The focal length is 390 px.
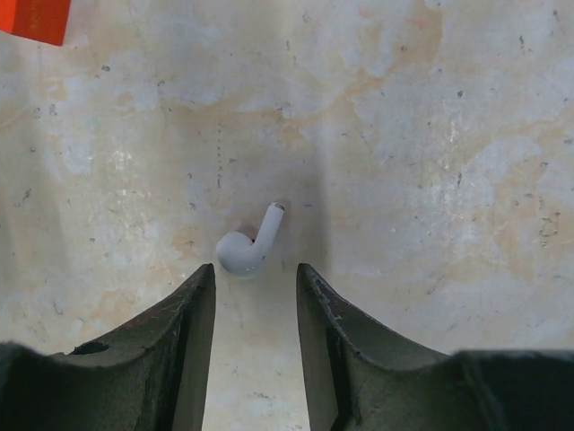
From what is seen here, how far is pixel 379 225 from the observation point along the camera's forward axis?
0.481ft

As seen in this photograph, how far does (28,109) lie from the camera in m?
0.149

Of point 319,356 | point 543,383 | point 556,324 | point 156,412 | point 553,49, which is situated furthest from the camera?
point 556,324

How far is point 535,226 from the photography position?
0.465 ft

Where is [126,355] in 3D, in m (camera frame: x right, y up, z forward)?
(-0.028, -0.024, 0.066)

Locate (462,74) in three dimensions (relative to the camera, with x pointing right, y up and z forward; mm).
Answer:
(58, 47, 132)

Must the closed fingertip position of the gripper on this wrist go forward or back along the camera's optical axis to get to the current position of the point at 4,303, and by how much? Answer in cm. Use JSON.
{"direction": "forward", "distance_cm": 2.4}

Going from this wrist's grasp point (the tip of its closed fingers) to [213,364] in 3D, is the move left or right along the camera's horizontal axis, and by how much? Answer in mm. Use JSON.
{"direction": "left", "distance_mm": 20}

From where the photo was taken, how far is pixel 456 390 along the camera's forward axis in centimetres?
3.6

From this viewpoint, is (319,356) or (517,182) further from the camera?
(517,182)

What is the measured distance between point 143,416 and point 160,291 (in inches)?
4.44

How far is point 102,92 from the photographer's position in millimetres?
144

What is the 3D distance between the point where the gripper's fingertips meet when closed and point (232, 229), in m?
0.019

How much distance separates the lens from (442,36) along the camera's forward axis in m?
0.130

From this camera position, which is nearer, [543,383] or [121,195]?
[543,383]

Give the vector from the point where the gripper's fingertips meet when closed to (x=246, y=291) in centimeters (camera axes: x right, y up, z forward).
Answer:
(-0.5, -1.0, 1.0)

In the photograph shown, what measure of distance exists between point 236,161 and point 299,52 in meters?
0.044

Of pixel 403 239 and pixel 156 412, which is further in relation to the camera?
pixel 403 239

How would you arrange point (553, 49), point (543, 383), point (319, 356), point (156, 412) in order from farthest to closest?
1. point (553, 49)
2. point (319, 356)
3. point (156, 412)
4. point (543, 383)

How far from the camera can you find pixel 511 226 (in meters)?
0.142

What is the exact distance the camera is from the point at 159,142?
0.482 feet

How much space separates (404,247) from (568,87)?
0.074 meters

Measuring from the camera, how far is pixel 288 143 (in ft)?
0.468

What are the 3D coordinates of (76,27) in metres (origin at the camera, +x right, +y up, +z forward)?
(-0.078, 0.070, 0.139)

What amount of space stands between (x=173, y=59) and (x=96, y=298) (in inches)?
4.18

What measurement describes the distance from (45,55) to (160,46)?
0.047 meters
